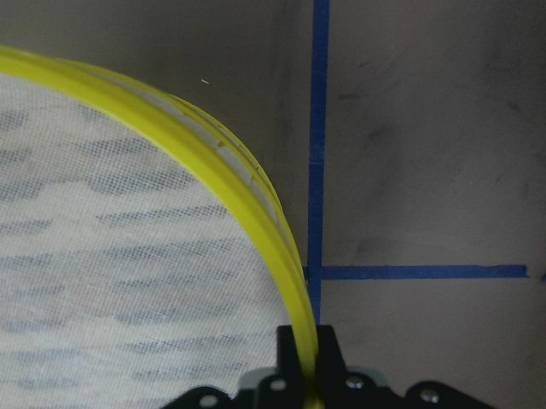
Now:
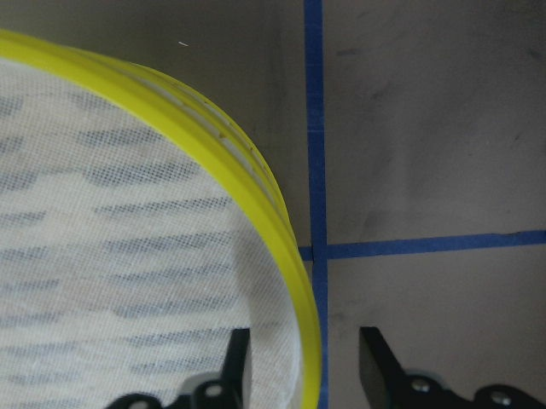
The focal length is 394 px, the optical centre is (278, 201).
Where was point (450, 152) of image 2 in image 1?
[437, 189]
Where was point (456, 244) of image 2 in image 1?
[441, 274]
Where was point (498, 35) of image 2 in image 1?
[481, 88]
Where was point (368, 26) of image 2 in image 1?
[367, 75]
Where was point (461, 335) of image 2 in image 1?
[444, 360]
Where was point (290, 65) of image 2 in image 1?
[297, 104]
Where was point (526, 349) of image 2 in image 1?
[506, 378]
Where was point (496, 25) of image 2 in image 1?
[480, 80]
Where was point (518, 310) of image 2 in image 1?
[498, 340]
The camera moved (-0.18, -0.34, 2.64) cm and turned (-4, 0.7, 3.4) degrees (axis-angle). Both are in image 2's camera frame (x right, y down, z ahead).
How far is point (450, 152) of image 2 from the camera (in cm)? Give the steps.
Same point in image 1: (437, 189)
Lens distortion: small
Without the rotation = (437, 189) rotated by (4, -0.7, -3.4) degrees = (430, 152)
Disparity in x = 430 - 450 = -20 px
Pixels from centre = 430 - 278 = 152 px
Depth = (focal length * move right - pixels from centre * move ahead) / disparity = (394 * (-0.18) - 152 * 2.64) / (-20) = (-70.92 - 401.28) / (-20) = -472.2 / (-20) = 23.6 cm
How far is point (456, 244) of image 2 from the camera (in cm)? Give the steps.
Same point in image 1: (441, 274)
Lens distortion: small
Without the rotation = (441, 274) rotated by (4, -0.7, -3.4) degrees = (437, 236)
Disparity in x = 437 - 456 = -19 px
Pixels from centre = 437 - 278 = 159 px
Depth = (focal length * move right - pixels from centre * move ahead) / disparity = (394 * (-0.18) - 159 * 2.64) / (-19) = (-70.92 - 419.76) / (-19) = -490.68 / (-19) = 25.8 cm
